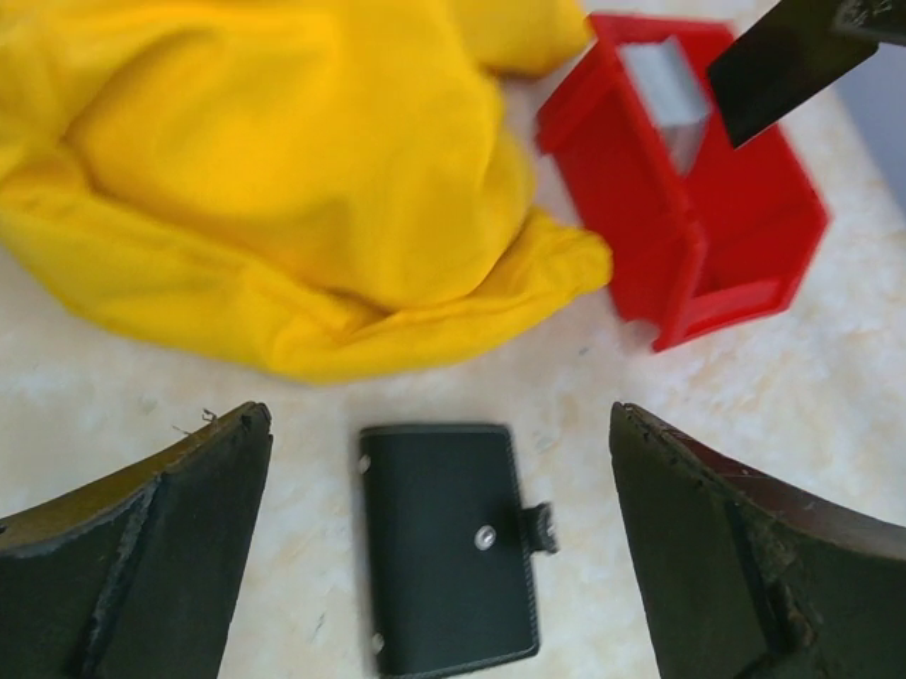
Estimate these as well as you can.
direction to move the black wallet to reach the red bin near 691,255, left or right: right
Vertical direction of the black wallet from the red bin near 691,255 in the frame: down
